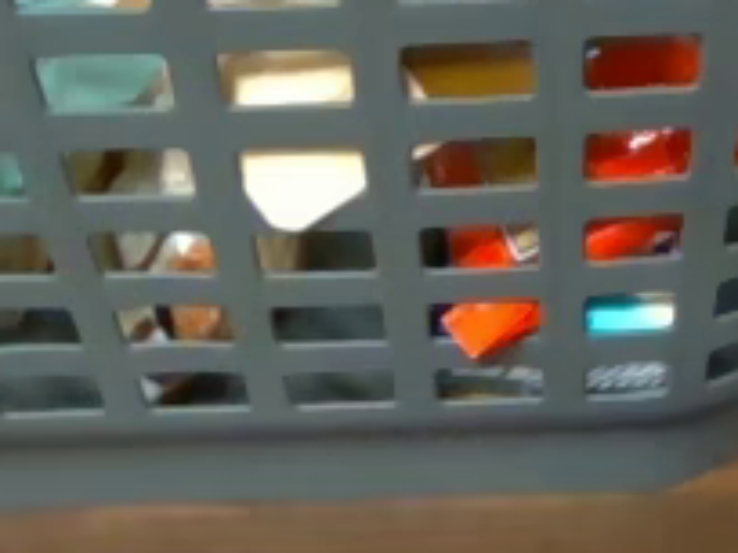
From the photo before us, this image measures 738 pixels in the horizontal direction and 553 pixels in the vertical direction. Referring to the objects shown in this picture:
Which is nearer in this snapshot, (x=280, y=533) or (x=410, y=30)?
(x=410, y=30)

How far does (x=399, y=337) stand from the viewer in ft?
0.930

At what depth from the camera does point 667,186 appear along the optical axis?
9.97 inches

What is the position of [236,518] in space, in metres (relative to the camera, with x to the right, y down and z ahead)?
(-0.033, 0.064, 0.336)

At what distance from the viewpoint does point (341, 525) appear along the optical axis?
329mm

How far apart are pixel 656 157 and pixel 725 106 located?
0.080ft

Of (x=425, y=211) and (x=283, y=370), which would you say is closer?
(x=425, y=211)

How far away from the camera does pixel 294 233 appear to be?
10.96 inches

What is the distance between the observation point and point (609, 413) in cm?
30.3

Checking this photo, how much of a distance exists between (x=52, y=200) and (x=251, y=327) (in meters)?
0.053

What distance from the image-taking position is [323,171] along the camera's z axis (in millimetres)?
255

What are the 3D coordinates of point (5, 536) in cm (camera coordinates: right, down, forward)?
(-2.9, 2.1, 10.5)

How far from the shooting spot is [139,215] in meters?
0.265

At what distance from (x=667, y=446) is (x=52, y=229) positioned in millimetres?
168

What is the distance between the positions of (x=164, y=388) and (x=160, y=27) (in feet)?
0.357

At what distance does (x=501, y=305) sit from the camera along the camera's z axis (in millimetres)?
278

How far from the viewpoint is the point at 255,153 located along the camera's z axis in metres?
0.255

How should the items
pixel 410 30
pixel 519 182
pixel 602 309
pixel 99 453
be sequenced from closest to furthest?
pixel 410 30 → pixel 519 182 → pixel 602 309 → pixel 99 453

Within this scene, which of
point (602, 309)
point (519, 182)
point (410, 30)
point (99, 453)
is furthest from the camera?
point (99, 453)

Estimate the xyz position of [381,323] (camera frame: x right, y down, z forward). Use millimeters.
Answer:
(4, 11, 291)

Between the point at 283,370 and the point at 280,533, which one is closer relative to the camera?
the point at 283,370

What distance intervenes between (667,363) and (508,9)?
116 mm

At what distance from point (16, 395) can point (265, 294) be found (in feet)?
0.248
